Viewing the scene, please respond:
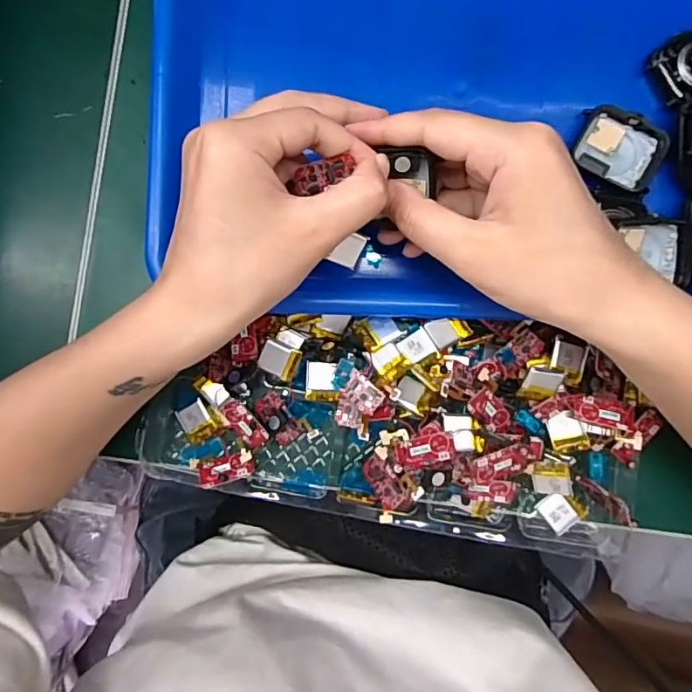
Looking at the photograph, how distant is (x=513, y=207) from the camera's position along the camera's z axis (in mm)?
206

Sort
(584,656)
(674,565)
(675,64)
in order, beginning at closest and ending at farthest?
1. (675,64)
2. (584,656)
3. (674,565)

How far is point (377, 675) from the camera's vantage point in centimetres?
28.9

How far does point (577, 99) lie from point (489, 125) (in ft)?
0.375

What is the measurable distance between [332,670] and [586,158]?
0.297 m

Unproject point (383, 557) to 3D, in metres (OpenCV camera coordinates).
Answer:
(0.026, 0.149, 0.393)

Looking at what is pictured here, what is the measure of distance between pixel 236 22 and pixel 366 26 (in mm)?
74

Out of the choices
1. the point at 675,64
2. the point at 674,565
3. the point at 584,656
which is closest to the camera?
the point at 675,64

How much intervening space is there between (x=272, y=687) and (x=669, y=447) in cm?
22.7

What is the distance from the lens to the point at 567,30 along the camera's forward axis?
0.280 m

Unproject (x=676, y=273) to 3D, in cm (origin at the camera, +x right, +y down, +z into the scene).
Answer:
(16.9, -3.9, 27.6)

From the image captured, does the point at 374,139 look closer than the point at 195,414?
Yes

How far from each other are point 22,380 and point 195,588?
226mm

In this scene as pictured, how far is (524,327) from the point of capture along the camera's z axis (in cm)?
27.7

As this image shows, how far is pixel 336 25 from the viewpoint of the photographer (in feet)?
0.937

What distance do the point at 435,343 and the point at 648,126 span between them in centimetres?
15.7

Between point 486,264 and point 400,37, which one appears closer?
point 486,264

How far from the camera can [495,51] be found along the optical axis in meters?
0.280

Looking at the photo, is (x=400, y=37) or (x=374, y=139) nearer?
(x=374, y=139)

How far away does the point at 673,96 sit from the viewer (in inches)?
10.74

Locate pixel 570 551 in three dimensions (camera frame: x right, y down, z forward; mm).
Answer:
(117, 106, 294)

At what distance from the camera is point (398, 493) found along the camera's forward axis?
27.2 centimetres

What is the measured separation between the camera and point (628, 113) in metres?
0.271
